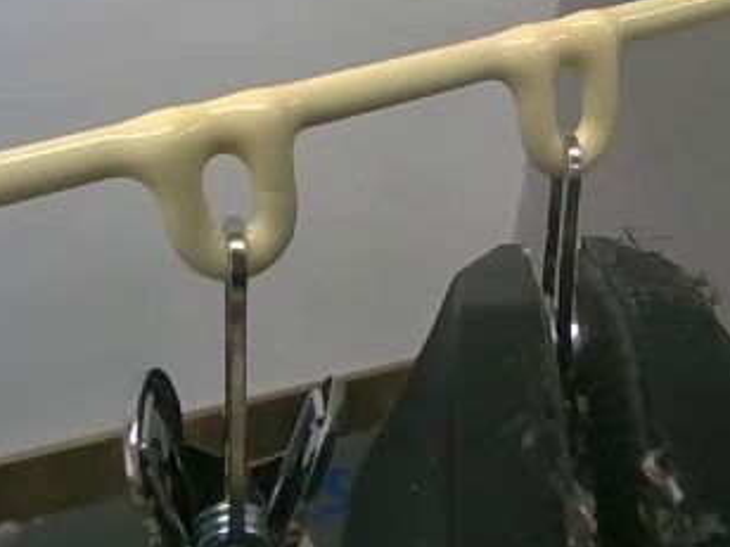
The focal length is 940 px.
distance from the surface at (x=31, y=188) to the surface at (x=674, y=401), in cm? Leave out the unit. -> 6.4
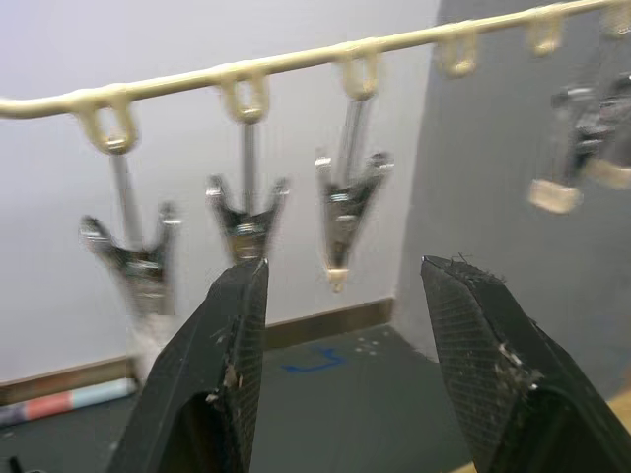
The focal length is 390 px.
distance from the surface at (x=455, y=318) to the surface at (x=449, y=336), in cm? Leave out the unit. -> 0.6
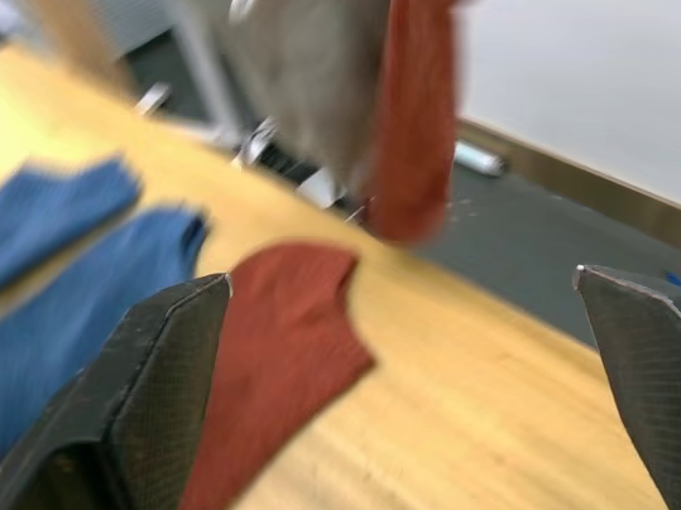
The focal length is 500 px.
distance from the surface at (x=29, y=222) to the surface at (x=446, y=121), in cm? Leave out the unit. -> 27.1
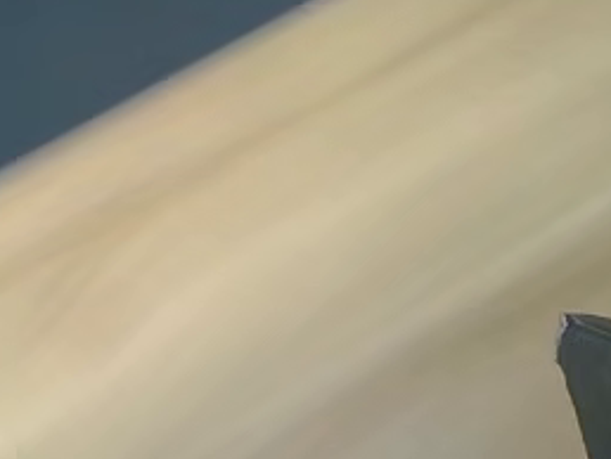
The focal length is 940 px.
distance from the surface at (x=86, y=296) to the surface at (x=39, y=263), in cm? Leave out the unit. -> 1.7
